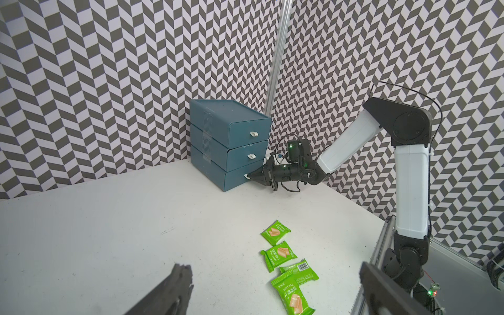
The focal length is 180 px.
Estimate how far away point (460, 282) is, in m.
0.50
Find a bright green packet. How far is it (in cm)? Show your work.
Position in the image: (277, 255)
Edge pixels: (265, 261), (290, 249)
Apparent size = √((290 - 265)² + (261 - 249)²) = 28 px
Real size ≈ 7.2 cm
Depth = focal length · real size / apparent size = 180 · 7.2 / 28 = 46.3 cm
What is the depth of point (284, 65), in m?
0.85
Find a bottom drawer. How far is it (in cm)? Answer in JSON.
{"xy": [226, 179], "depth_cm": 57.4}
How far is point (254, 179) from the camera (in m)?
0.62
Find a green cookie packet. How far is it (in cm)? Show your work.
Position in the image: (275, 232)
Edge pixels: (267, 240), (283, 225)
Apparent size = √((283 - 267)² + (240 - 225)²) = 22 px
Real size ≈ 6.4 cm
Depth = focal length · real size / apparent size = 180 · 6.4 / 22 = 52.4 cm
